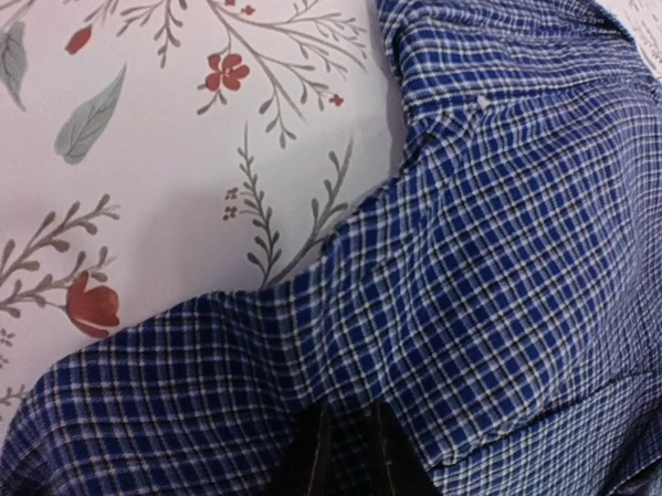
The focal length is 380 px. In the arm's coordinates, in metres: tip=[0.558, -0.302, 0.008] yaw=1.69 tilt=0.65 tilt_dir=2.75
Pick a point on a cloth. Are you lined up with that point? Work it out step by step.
Cloth: pixel (512, 294)
Going straight down, the gripper lands at: (351, 416)
Error right in the picture ≈ 0.050 m
Error up in the picture ≈ 0.031 m
Picture right, in the arm's axes = (cos(yaw), sin(yaw)) = (cos(1.69), sin(1.69)) = (-0.119, 0.993)
Picture up, in the arm's axes = (-sin(yaw), cos(yaw)) = (-0.993, -0.119)
Move = error right × picture right + error up × picture up = 0.050 × (-0.119, 0.993) + 0.031 × (-0.993, -0.119) = (-0.037, 0.046) m
Target = tip + move = (0.558, -0.302) + (-0.037, 0.046) = (0.521, -0.256) m
Length of the move = √((-0.037)² + 0.046²) = 0.059 m
Lined up (within 0.02 m)? 0.059 ≥ 0.02, so no
